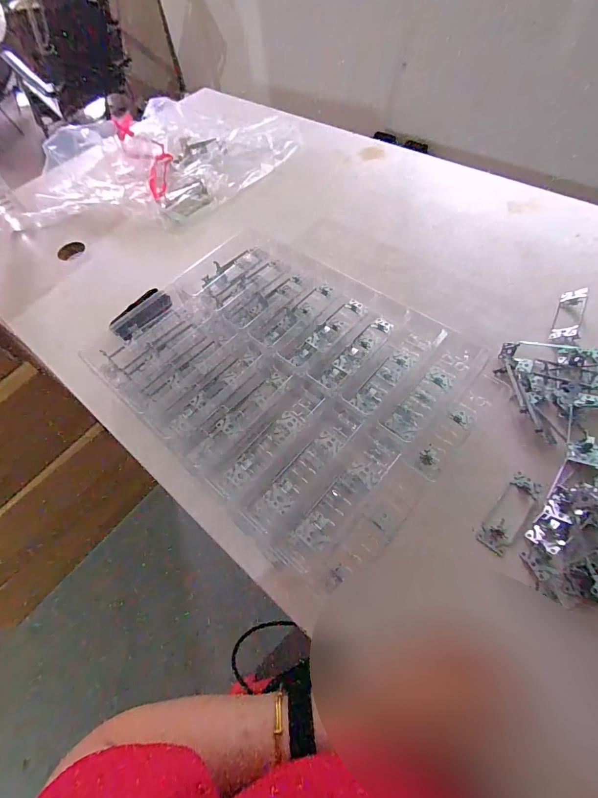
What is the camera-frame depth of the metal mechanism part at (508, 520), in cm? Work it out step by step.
Edges: (535, 482), (489, 550)
Real size across the view ~ 9.9 cm
Size in the image = sqrt((535 - 489)**2 + (550 - 482)**2) = 82 px
Focal length ~ 340 px
Distance from the camera = focal length * real size / size in the image = 340 * 9.9 / 82 = 41.0 cm
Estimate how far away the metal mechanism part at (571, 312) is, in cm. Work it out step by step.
Edges: (574, 290), (563, 341)
Real size across the view ~ 8.2 cm
Size in the image = sqrt((574 - 563)**2 + (341 - 290)**2) = 52 px
Distance from the camera = focal length * real size / size in the image = 340 * 8.2 / 52 = 53.6 cm
